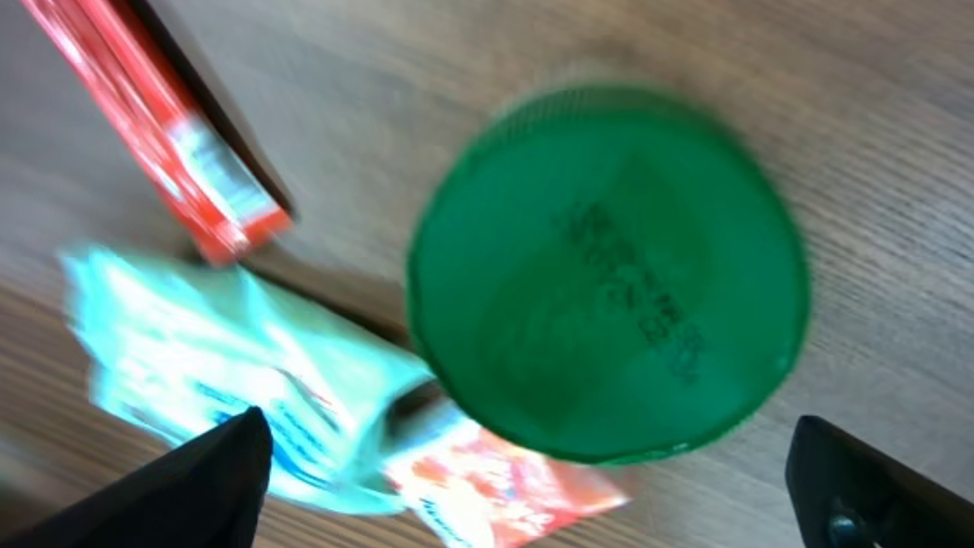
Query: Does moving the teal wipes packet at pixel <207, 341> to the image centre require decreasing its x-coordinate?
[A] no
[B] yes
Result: [A]
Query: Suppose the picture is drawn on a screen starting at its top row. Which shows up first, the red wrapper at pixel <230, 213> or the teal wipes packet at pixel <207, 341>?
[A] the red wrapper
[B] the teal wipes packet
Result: [A]
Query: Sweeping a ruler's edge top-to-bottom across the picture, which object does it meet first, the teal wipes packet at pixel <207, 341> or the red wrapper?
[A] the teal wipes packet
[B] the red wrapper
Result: [B]
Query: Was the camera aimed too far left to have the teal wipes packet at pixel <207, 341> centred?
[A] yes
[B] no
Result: [B]
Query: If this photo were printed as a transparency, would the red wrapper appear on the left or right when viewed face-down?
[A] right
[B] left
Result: [A]
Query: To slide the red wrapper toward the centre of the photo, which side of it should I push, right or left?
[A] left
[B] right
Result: [A]
